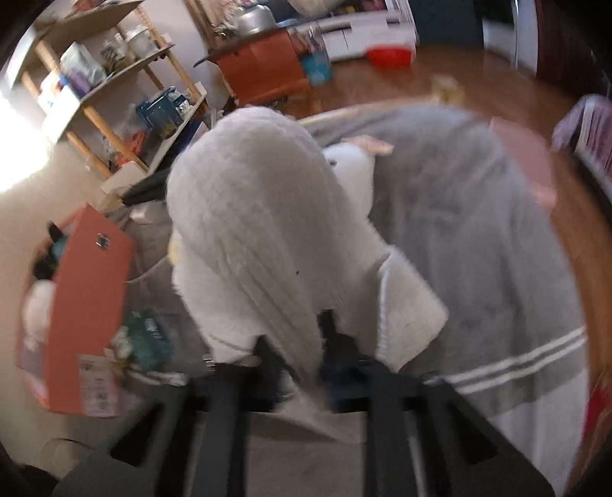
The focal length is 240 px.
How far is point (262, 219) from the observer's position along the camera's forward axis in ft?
0.285

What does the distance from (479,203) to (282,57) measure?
47.78 inches

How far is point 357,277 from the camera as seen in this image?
0.130m

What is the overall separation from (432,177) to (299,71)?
118.4 centimetres

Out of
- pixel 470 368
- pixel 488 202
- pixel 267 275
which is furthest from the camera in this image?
pixel 488 202

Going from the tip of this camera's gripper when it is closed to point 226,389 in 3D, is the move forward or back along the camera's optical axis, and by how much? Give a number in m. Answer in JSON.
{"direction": "back", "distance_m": 0.065}

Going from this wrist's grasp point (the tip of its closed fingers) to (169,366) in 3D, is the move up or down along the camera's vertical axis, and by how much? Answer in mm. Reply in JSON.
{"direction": "down", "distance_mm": 97}

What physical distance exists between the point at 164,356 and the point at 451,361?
11.60 inches

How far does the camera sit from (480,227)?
17.0 cm

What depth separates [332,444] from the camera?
0.141 metres

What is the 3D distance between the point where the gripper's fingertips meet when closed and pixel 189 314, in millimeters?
174

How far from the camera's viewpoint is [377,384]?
0.066 m

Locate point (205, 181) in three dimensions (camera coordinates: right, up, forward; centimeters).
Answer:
(-3.7, 2.7, 8.0)

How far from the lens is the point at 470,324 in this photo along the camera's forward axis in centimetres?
14.5

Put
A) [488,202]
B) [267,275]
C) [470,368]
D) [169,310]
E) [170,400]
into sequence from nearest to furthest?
[170,400]
[267,275]
[470,368]
[488,202]
[169,310]

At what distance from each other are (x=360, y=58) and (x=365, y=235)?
6.498 feet

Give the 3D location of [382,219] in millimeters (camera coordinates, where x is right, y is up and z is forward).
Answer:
(76, 32, 213)

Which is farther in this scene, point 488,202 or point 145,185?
point 145,185

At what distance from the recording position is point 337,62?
4.514 feet

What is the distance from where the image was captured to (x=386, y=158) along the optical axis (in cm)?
24.2

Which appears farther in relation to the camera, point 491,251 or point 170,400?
point 491,251

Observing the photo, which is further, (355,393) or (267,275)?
(267,275)

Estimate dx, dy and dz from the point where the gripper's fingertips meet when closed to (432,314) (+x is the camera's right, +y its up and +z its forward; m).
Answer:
(0.089, -0.006, 0.013)

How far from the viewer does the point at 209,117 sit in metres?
0.794

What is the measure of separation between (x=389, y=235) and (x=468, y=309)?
3.84 inches

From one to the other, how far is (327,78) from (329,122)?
1.272 metres

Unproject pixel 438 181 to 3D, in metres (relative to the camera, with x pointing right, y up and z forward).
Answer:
(0.141, 0.074, 0.207)
